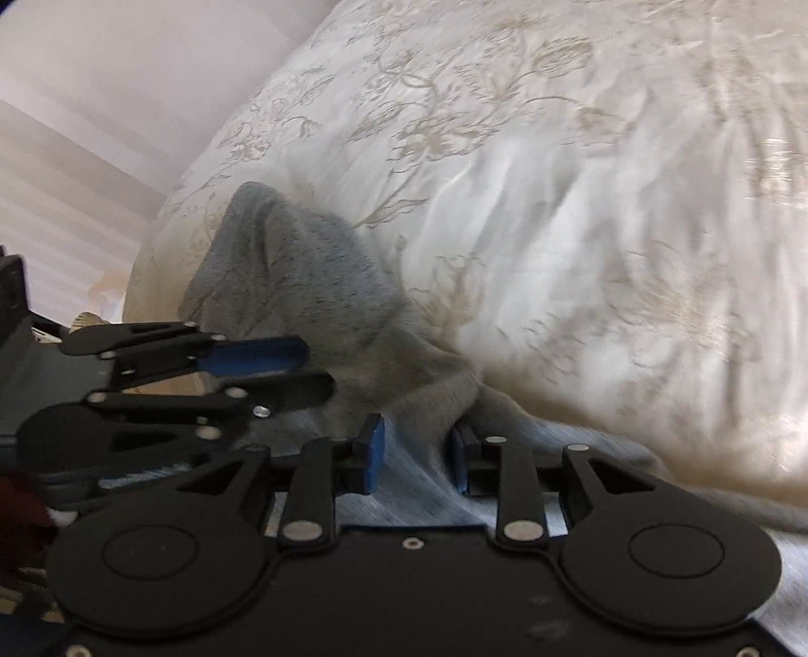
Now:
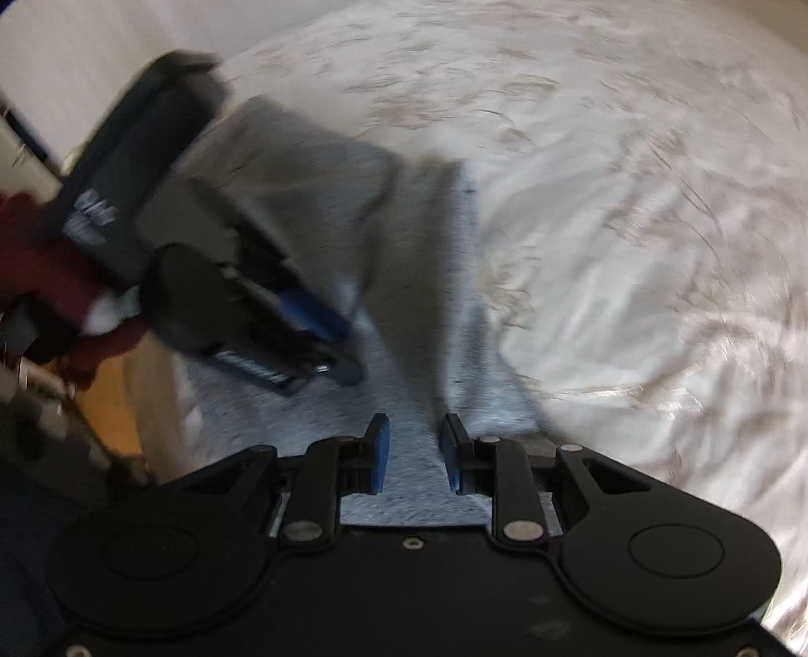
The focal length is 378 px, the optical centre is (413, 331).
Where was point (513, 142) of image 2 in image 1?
[604, 125]
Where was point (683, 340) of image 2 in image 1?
out of view
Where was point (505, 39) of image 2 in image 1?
[488, 15]
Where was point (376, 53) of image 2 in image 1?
[356, 86]
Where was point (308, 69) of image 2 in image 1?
[287, 136]
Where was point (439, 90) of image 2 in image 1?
[465, 95]
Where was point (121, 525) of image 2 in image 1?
on the gripper
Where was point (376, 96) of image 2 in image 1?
[393, 131]
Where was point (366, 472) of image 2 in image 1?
on the gripper
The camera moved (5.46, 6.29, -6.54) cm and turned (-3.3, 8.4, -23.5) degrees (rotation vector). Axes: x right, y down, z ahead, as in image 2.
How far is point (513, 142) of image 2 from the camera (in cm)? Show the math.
Same point in image 1: (604, 125)
Lens distortion: too large to triangulate
Depth ≈ 26.5 cm
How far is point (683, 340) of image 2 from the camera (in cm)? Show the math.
Same point in image 1: out of view, so can't triangulate
Depth ≈ 16.7 cm
